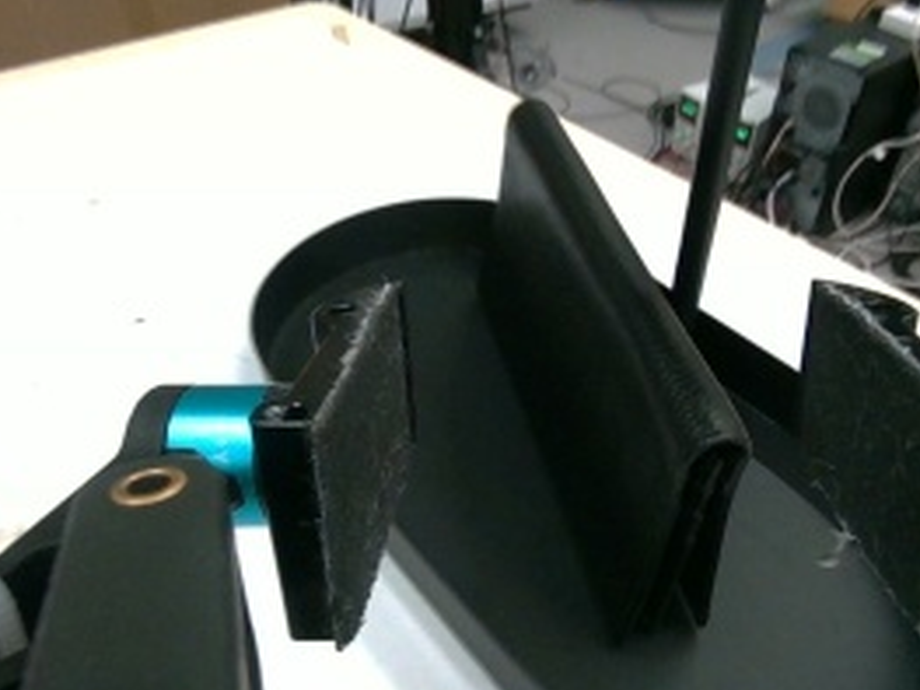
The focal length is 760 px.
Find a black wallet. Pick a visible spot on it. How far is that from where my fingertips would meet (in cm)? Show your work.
Where the fingertips would meet: pixel (605, 425), depth ~ 11.2 cm
Black wallet: pixel (599, 436), depth ~ 23.4 cm
Forward = object depth - fingertip depth = 23.4 - 11.2 = 12.2 cm
Right of the fingertips ~ 0.8 cm
Down from the fingertips ~ 1.0 cm
Straight-line distance = sqrt(forward**2 + right**2 + down**2) = sqrt(12.2**2 + 0.8**2 + 1.0**2) = 12.3 cm
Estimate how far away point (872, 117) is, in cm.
148.5
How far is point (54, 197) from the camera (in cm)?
41.9
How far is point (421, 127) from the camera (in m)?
0.495
